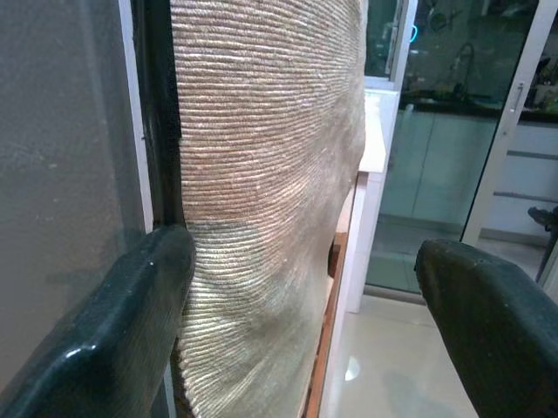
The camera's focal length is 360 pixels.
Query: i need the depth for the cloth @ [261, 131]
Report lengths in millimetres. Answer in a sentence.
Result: The range from the camera to the cloth @ [261, 131] is 109 mm.
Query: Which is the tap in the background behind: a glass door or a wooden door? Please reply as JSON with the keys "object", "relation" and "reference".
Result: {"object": "tap", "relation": "behind", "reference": "glass door"}
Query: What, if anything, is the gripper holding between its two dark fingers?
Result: Nothing
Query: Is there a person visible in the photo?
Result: No, no person is visible in the photo.
